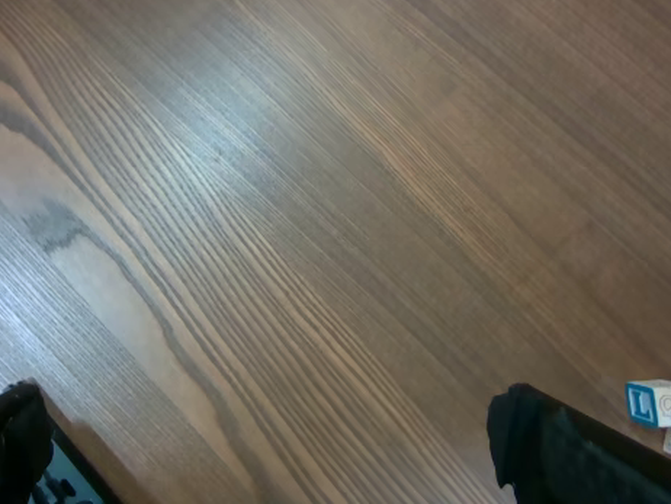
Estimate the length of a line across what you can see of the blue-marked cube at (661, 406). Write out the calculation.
Actual size ≈ 3.6 cm
Opposite edges: (660, 379), (663, 425)
Size in pixels = √((663 - 660)² + (425 - 379)²) = 46 px
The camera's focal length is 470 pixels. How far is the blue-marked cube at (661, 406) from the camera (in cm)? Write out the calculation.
Distance = focal length · actual size / size in pixels = 470 · 3.6 / 46 = 36.8 cm
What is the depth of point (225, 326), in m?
0.398
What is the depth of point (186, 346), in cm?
39.6
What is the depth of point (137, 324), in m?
0.399
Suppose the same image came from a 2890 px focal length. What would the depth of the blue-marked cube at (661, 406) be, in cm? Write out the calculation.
Distance = focal length · actual size / size in pixels = 2890 · 3.6 / 46 = 226.2 cm
